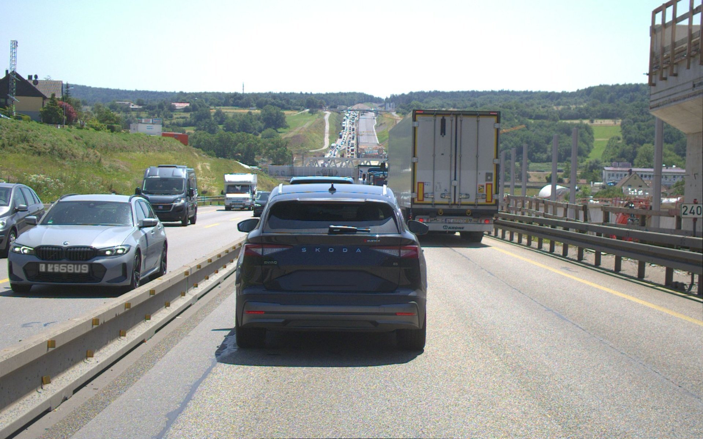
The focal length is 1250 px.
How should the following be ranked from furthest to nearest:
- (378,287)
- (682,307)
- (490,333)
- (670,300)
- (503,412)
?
1. (670,300)
2. (682,307)
3. (490,333)
4. (378,287)
5. (503,412)

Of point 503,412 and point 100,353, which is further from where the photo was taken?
point 100,353

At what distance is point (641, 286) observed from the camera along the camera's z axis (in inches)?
843

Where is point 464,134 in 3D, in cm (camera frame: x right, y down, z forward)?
(336, -236, 3677)

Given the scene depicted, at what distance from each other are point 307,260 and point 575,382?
8.17ft

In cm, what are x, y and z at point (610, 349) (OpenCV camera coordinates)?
(266, 136, 1278)

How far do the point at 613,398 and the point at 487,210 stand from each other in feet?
89.4

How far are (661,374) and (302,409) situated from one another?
12.2 ft

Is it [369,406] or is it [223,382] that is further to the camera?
[223,382]

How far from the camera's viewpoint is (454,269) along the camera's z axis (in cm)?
2535

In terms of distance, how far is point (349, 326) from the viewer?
1092 centimetres

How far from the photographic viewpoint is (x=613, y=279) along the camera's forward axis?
76.6 ft

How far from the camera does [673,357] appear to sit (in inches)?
477

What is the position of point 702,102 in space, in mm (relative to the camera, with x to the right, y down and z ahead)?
(8611, -2733, 30616)

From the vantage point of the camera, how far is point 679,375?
1091 cm

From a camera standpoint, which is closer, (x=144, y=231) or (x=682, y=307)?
(x=682, y=307)

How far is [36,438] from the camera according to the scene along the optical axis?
7.82 meters

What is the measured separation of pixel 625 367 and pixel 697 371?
0.64 metres

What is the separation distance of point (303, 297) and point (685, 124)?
2561 centimetres

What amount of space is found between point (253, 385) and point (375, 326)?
1.41 metres

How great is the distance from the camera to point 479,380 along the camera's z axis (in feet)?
34.2

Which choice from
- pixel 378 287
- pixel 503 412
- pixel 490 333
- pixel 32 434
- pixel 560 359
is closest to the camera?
pixel 32 434

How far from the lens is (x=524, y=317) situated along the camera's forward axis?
52.0 feet
